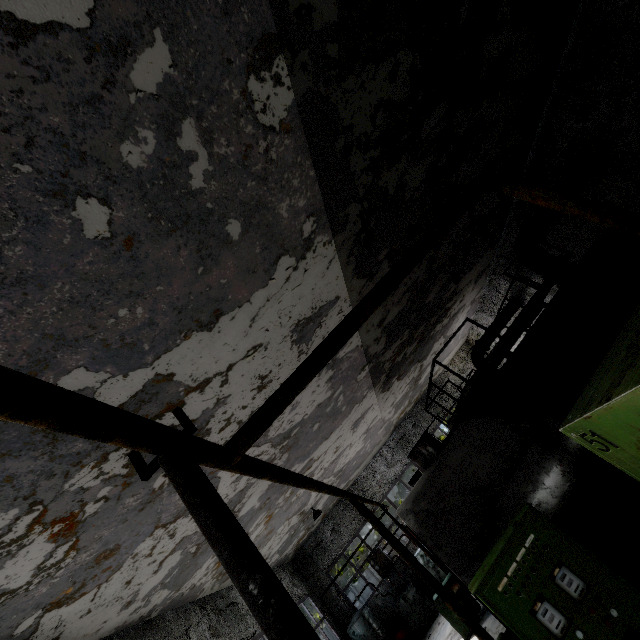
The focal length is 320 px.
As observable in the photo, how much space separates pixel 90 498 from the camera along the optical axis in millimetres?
4672

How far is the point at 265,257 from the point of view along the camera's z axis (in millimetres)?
4680

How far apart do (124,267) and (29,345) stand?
1121mm

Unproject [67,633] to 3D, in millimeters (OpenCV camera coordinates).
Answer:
(-4774, 5928, 6051)

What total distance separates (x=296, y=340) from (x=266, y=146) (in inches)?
144

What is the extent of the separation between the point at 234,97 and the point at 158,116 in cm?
81

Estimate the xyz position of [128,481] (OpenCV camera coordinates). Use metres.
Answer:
(-3.03, 2.56, 5.07)

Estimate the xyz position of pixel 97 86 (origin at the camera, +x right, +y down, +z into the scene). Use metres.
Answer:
(-1.72, -1.81, 2.47)

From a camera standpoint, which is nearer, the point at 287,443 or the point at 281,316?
the point at 281,316

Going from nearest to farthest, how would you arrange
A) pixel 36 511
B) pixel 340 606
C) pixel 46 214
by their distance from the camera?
pixel 46 214 → pixel 36 511 → pixel 340 606

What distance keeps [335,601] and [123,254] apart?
70.5ft

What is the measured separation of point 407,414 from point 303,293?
18038 millimetres

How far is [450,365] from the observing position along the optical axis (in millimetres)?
22375

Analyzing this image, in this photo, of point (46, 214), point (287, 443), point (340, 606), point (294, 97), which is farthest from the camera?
point (340, 606)

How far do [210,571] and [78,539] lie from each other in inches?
260

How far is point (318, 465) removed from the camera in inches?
487

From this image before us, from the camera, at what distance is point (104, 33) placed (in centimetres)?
235

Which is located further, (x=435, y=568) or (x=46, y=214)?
(x=435, y=568)

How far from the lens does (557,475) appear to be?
491cm

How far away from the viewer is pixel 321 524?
63.4 feet

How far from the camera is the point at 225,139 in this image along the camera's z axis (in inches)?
133

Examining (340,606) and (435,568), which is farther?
(340,606)

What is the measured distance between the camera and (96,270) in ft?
10.3
